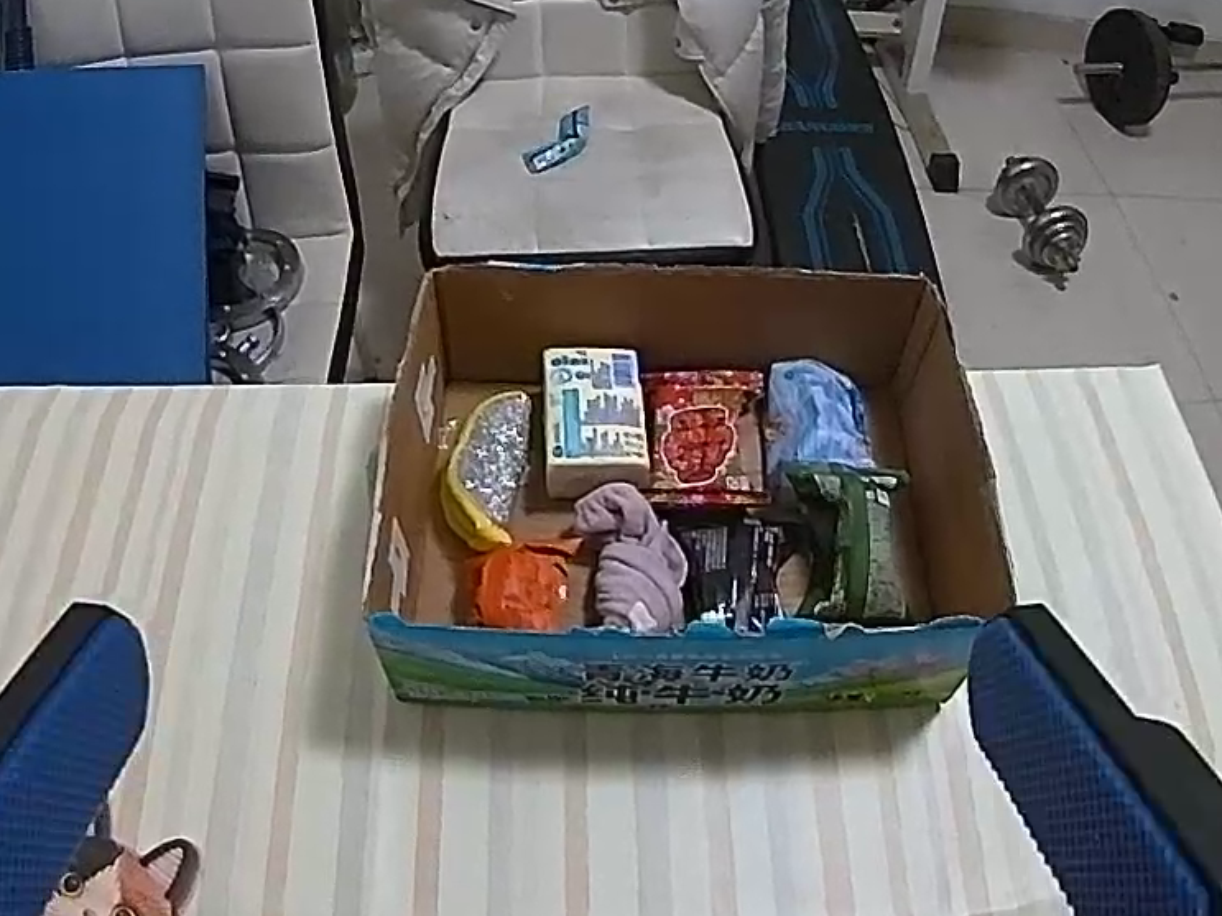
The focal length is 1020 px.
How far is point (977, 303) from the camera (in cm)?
170.6
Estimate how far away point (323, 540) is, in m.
0.622
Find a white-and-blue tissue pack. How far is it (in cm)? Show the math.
Position in the image: (592, 418)
Edge pixels: (541, 423), (647, 423)
Span in the image = 647 − 541 = 106 px
Actual span ≈ 6.4 cm
Depth = focal length × actual span ÷ span in the image = 1020 × 6.4 ÷ 106 = 61.6 cm
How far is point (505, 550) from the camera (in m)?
0.551
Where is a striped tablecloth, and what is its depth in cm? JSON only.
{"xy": [153, 517], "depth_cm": 63.2}
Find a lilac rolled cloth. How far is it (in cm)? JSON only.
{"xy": [634, 550], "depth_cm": 56.3}
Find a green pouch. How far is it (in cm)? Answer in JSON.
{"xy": [852, 541], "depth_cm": 54.1}
